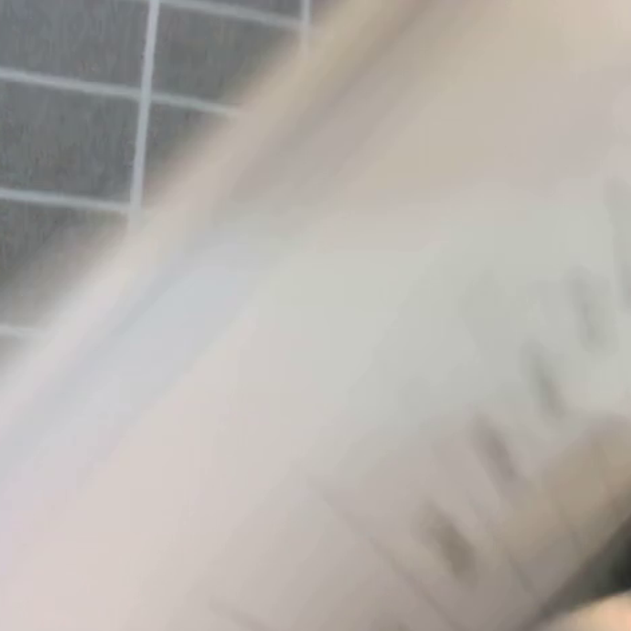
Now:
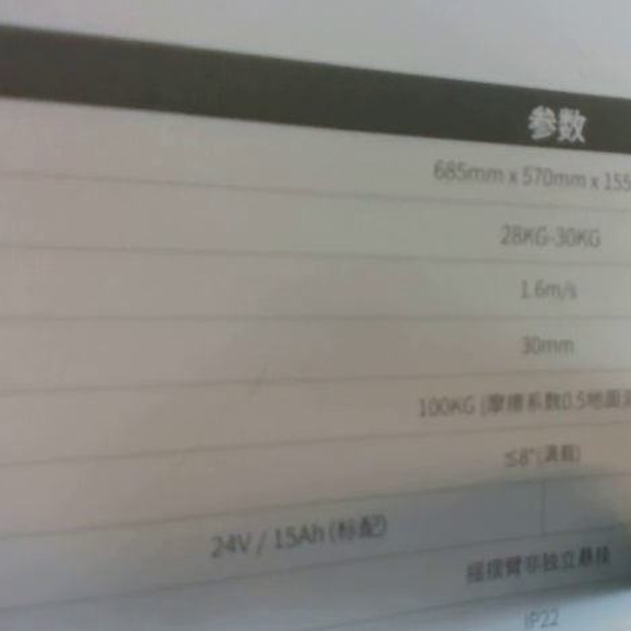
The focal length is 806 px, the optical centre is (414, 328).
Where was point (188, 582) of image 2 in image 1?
out of view
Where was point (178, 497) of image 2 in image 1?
out of view
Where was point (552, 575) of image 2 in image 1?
out of view
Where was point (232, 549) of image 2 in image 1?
out of view
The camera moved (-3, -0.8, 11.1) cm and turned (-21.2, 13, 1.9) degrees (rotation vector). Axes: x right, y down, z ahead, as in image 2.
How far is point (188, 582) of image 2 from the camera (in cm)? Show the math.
In image 1: out of view, so can't triangulate
Depth ~ 9.9 cm
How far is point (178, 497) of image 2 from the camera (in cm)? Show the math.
In image 1: out of view, so can't triangulate
Depth ~ 10.0 cm
